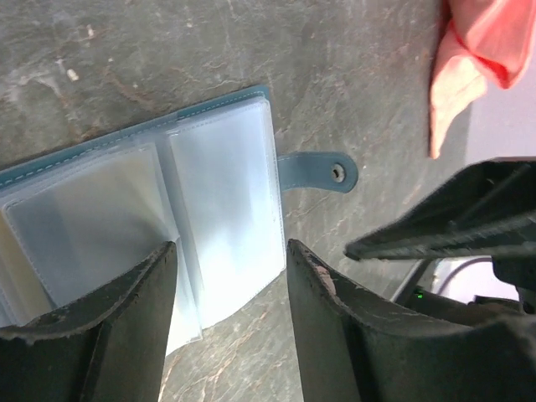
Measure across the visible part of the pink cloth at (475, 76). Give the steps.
Real size ≈ 7.8 cm
Opposite edges: (435, 69), (514, 84)
Apparent size = sqrt((514 - 435)^2 + (84 - 69)^2) = 80 px
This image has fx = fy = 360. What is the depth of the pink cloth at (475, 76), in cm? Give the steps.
Distance from the camera = focal length * real size / apparent size = 360 * 7.8 / 80 = 35.1 cm
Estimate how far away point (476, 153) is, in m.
0.611
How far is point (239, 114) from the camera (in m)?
0.164
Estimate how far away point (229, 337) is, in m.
0.208
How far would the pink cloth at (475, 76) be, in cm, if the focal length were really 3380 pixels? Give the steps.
Distance from the camera = focal length * real size / apparent size = 3380 * 7.8 / 80 = 329.6 cm
